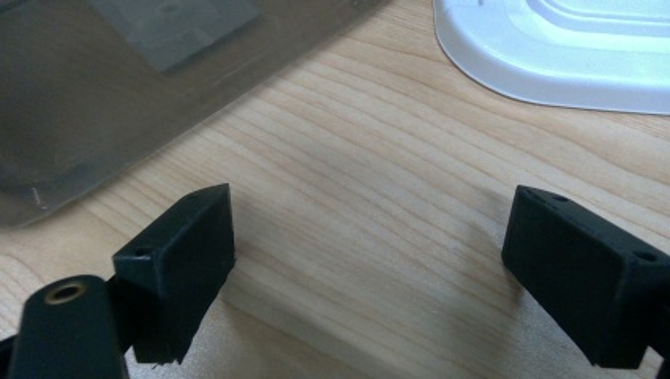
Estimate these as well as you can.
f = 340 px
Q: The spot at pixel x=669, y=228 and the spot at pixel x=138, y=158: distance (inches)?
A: 7 inches
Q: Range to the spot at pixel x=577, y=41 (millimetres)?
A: 136 millimetres
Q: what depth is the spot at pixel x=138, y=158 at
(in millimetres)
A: 117 millimetres
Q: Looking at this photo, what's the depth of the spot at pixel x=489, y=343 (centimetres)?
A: 9 centimetres
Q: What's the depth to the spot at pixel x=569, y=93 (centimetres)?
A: 12 centimetres
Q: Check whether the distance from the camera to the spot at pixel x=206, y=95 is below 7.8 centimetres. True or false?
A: False
